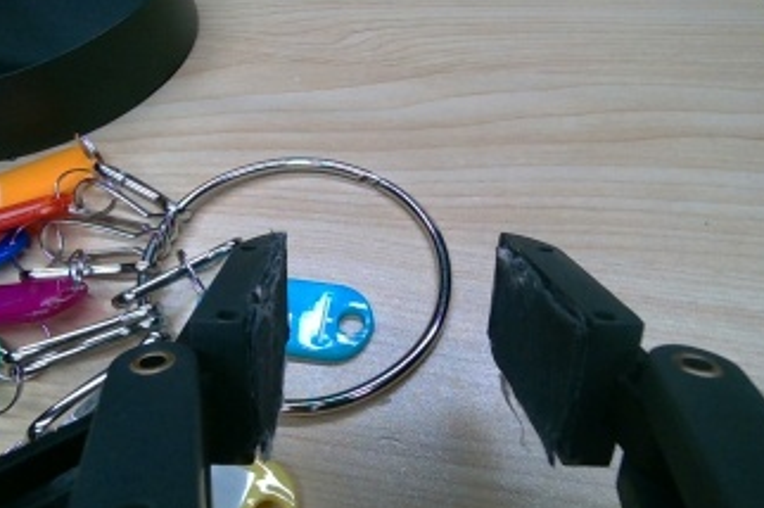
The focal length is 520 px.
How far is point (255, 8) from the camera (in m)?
0.24
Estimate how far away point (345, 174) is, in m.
0.17
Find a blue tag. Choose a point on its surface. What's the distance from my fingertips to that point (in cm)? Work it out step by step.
Where the fingertips would meet: pixel (388, 286), depth ≈ 11.2 cm
Blue tag: pixel (326, 319), depth ≈ 13.4 cm
Forward = object depth − fingertip depth = 13.4 − 11.2 = 2.2 cm
Right of the fingertips ≈ -1.4 cm
Down from the fingertips ≈ 1.0 cm
Total distance = √(forward² + right² + down²) = √(2.2² + (-1.4)² + 1.0²) = 2.8 cm
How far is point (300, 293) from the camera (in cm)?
14.0
